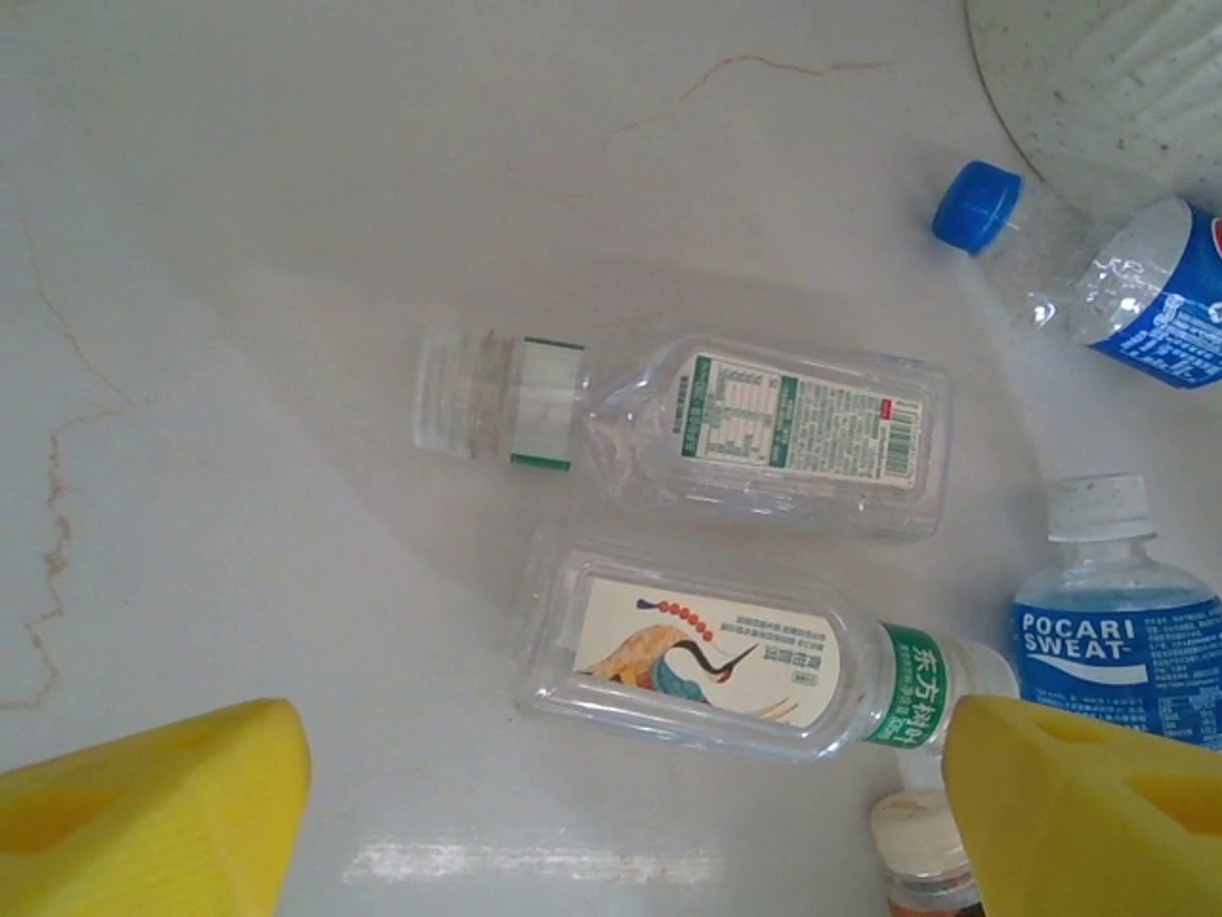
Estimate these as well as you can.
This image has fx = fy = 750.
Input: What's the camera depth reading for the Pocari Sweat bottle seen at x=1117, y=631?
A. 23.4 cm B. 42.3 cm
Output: A
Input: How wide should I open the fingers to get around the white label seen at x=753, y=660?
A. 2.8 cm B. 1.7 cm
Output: A
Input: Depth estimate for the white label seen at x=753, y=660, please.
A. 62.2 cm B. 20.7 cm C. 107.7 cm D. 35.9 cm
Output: B
